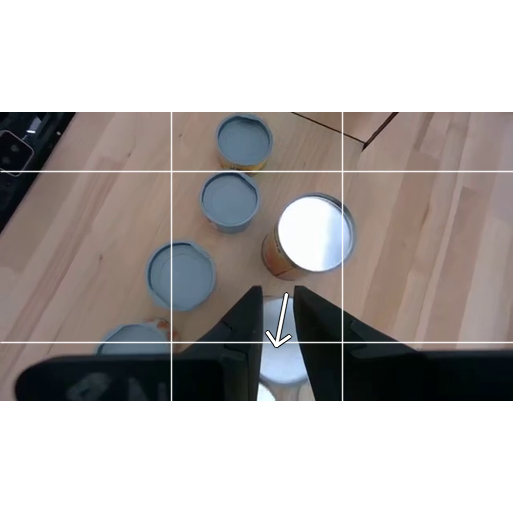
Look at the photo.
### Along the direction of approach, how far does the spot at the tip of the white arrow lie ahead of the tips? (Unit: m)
0.065

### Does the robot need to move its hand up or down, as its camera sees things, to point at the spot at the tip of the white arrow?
down

